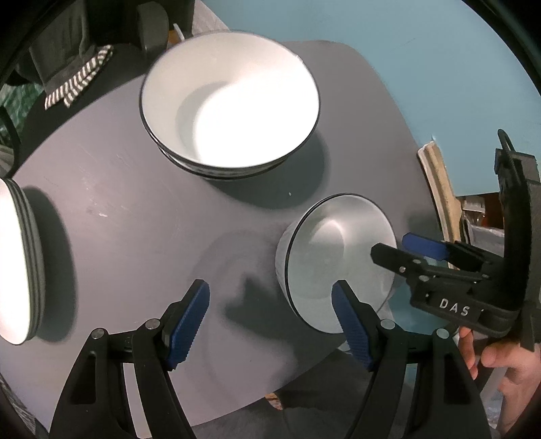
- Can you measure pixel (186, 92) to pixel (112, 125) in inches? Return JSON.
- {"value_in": 3.4}
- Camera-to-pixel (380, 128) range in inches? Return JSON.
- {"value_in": 9.4}
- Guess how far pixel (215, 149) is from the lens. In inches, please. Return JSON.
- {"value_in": 5.6}
